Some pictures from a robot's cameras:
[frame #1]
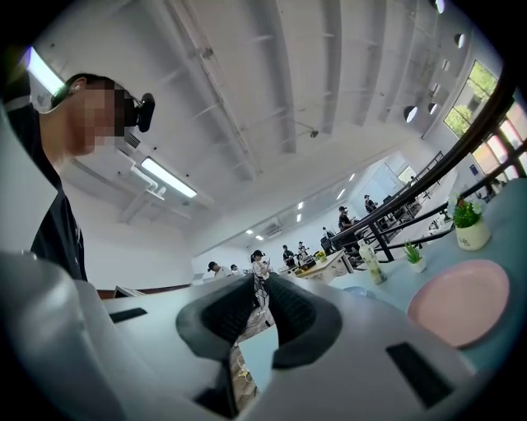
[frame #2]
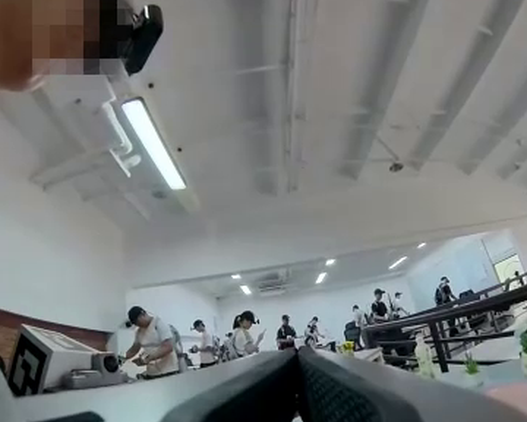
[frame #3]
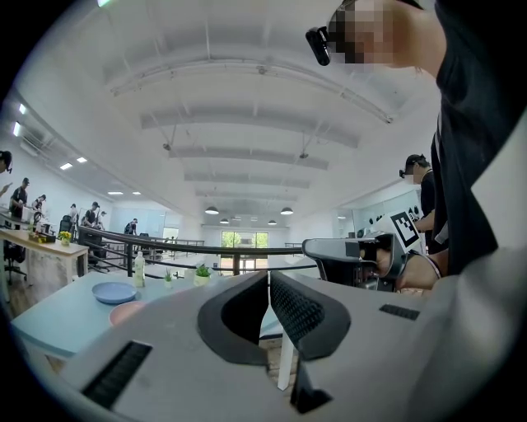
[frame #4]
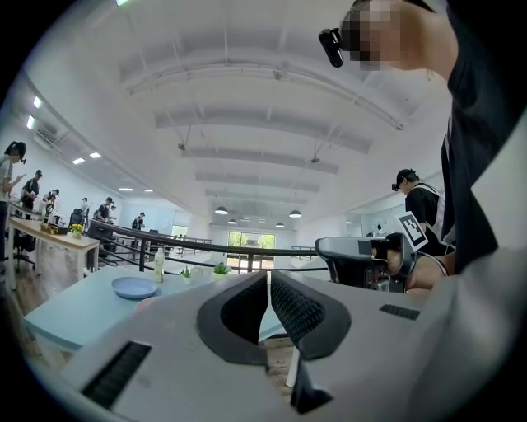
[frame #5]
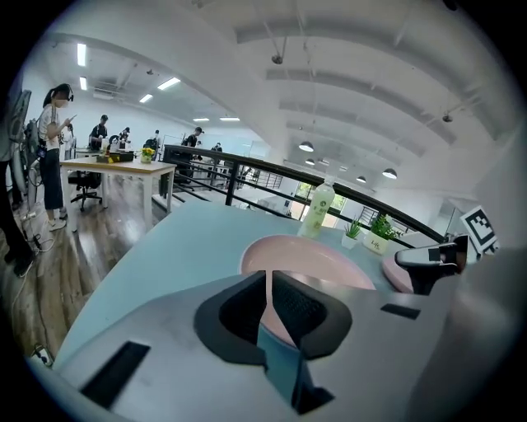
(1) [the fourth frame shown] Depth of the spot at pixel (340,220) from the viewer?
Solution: Its depth is about 14.1 feet.
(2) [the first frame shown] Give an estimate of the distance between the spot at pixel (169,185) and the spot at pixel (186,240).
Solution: I get 5.9 feet.
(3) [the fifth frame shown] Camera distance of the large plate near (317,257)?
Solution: 0.9 feet, roughly.
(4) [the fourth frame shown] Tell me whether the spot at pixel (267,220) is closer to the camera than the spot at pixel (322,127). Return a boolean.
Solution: false
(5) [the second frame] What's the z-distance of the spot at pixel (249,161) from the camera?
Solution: 10.5 feet from the camera.
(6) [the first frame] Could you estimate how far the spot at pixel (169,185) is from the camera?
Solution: It's roughly 7.2 feet from the lens.
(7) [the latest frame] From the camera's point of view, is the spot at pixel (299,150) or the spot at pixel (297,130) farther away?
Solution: It's the spot at pixel (299,150).
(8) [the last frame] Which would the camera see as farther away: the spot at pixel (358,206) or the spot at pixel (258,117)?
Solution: It would be the spot at pixel (358,206).
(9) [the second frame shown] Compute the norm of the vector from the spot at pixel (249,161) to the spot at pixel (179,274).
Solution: About 6.4 feet, straight-line.
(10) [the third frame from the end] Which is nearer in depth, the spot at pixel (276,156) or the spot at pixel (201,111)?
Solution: The spot at pixel (201,111) is the nearer one.
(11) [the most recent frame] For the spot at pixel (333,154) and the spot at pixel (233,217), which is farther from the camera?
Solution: The spot at pixel (333,154) is the farther one.
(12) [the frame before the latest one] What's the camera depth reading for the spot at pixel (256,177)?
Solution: I'd estimate 16.5 feet.
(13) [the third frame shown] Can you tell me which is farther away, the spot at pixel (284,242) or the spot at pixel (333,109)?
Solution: The spot at pixel (284,242) is further away.
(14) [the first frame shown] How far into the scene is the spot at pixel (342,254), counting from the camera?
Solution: Close to 6.0 feet.
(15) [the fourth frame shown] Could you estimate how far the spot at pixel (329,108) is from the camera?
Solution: About 6.6 feet.
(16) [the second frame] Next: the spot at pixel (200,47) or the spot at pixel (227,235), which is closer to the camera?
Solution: Closer: the spot at pixel (200,47)
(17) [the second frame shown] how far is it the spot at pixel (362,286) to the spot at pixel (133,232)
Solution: My estimate is 17.8 feet.
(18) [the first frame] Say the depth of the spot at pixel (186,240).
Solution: 10.9 feet, roughly.
